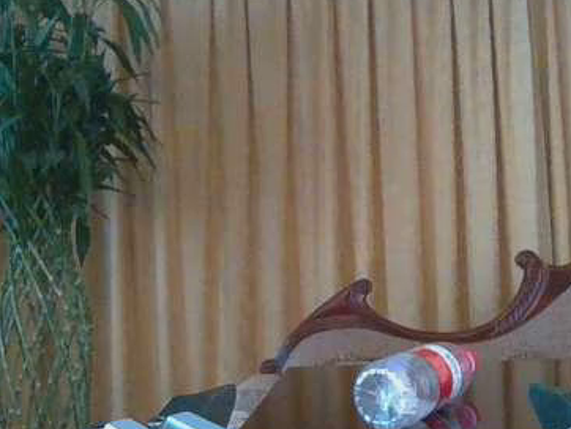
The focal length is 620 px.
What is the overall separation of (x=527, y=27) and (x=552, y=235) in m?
0.871

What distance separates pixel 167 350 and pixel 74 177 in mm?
920

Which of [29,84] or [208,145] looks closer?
[29,84]

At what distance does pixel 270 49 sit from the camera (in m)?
2.678

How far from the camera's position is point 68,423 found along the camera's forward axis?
2.101 meters

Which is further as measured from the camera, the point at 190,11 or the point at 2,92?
the point at 190,11

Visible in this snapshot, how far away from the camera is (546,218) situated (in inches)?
97.32

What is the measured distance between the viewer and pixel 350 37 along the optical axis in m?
2.639

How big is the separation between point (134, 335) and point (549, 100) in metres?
1.988

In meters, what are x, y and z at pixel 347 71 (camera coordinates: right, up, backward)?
(0.266, 0.597, -2.628)

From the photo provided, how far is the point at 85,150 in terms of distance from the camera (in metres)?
1.973

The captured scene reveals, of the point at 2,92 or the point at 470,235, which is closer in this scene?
the point at 2,92

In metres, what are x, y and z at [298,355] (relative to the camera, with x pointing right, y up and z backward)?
(0.045, -0.452, -1.964)

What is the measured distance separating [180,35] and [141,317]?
47.29 inches

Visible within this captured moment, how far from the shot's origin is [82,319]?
2082 millimetres

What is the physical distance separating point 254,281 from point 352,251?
429mm

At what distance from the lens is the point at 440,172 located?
2540mm

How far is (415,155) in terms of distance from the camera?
8.398 ft

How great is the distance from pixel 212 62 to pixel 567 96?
4.927 feet

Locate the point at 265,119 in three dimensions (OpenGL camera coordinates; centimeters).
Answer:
(-7.6, 39.7, -265.8)

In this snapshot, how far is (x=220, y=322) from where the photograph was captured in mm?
2629
